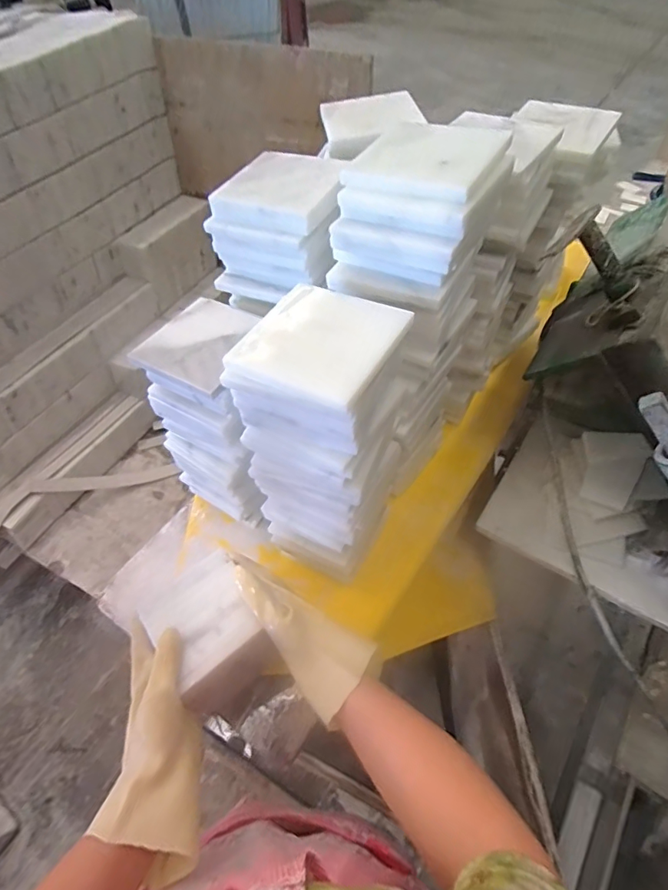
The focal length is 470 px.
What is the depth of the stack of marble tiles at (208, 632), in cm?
49.4
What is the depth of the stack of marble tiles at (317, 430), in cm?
45.3
